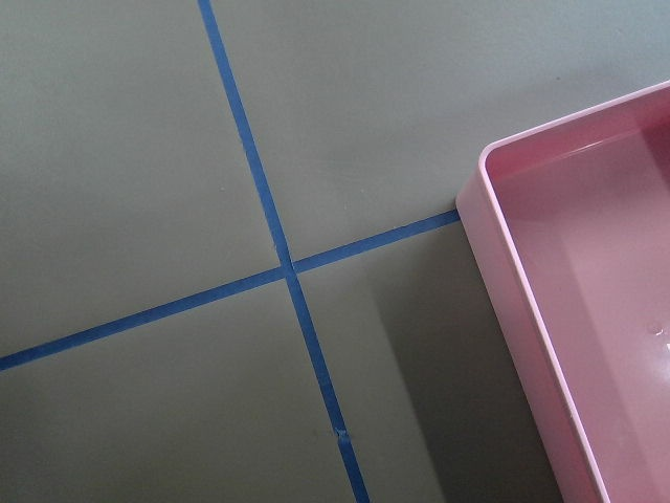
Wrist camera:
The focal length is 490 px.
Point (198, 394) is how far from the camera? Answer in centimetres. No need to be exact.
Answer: 39 cm.
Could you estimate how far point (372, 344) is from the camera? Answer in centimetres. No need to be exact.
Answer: 39 cm.
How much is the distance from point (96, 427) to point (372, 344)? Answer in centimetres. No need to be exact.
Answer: 23 cm.
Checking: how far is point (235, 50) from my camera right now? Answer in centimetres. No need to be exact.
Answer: 41 cm.
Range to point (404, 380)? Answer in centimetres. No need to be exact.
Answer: 39 cm.
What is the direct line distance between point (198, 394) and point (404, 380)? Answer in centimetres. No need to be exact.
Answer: 17 cm.
